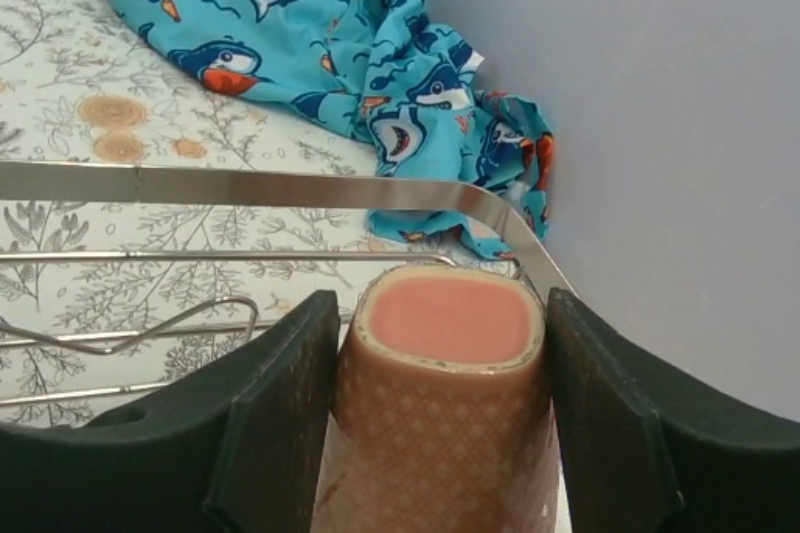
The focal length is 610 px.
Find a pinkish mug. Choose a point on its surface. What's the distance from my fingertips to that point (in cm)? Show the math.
Where the fingertips would meet: at (443, 303), depth ≈ 14.9 cm
Pinkish mug: at (440, 466), depth ≈ 11.9 cm
Forward = object depth - fingertip depth = 11.9 - 14.9 = -3.0 cm
Right of the fingertips ≈ 0.0 cm
Down from the fingertips ≈ 2.8 cm
Distance = √(forward² + right² + down²) = √((-3.0)² + 0.0² + 2.8²) = 4.1 cm
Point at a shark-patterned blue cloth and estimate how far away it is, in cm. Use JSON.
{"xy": [309, 24], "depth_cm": 48.3}
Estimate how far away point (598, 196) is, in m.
0.375
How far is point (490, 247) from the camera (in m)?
0.399
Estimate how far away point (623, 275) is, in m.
0.350
